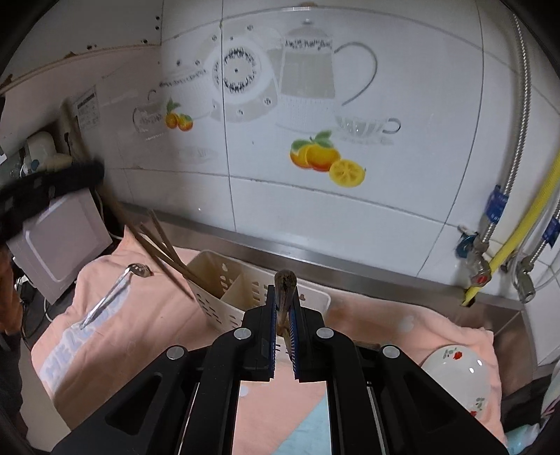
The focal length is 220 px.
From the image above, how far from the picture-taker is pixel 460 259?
0.25m

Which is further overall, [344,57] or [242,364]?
[344,57]

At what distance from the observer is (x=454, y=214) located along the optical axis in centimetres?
22.0

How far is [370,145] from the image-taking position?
221 mm

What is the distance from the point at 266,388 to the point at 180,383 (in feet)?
0.94

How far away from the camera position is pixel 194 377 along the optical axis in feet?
0.21

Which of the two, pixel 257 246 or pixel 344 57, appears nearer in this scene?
pixel 344 57

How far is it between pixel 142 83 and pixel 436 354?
71.5 cm

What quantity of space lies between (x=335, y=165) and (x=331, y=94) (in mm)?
90

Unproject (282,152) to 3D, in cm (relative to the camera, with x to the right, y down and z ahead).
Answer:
(0.4, -11.2, 26.8)

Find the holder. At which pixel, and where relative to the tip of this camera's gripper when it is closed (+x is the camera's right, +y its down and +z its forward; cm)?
(224, 280), offset (-8.9, 3.1, 20.2)

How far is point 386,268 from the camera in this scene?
12.41 inches

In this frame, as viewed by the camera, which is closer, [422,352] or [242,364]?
[242,364]

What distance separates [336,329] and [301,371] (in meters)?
0.32

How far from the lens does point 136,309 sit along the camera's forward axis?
0.36 meters

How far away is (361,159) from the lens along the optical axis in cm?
23.6

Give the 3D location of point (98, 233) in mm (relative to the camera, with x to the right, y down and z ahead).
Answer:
(-514, -12, 454)

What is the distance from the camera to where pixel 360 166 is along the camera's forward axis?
0.24 metres
